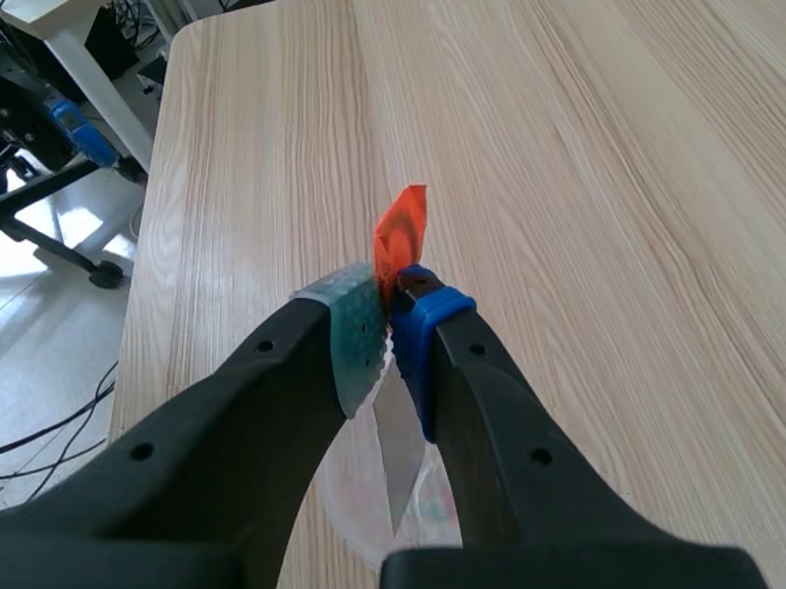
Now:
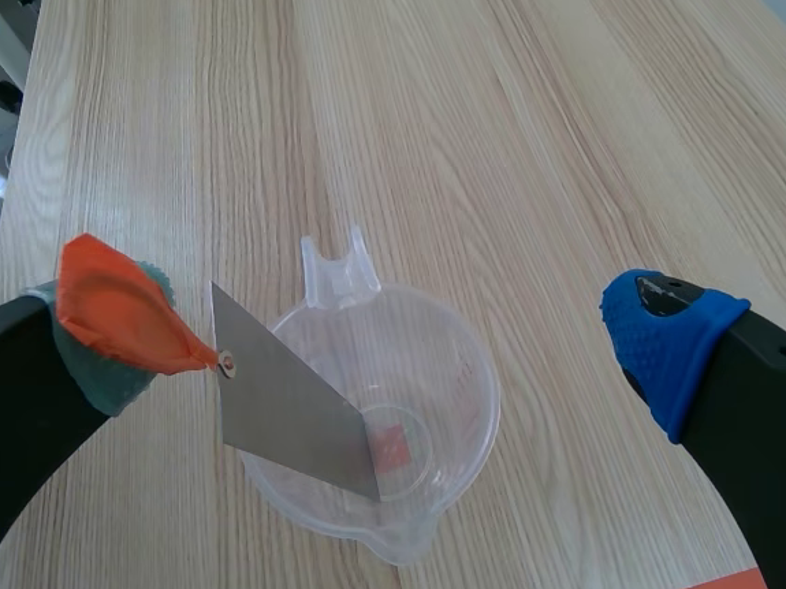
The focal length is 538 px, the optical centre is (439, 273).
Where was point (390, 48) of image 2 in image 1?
[455, 112]
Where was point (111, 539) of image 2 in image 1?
hidden
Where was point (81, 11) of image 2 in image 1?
[191, 105]
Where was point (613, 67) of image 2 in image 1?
[673, 111]
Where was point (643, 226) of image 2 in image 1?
[710, 269]
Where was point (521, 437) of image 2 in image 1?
hidden
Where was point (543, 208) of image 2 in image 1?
[606, 256]
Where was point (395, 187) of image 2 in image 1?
[463, 244]
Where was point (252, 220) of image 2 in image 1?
hidden
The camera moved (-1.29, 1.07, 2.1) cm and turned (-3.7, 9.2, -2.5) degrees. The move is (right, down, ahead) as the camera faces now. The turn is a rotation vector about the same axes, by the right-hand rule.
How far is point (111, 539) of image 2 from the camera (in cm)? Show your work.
Match in image 1: hidden, so can't triangulate
Depth by eye ≈ 24.4 cm
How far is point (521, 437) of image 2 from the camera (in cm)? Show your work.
Match in image 1: hidden, so can't triangulate
Depth by eye ≈ 27.0 cm
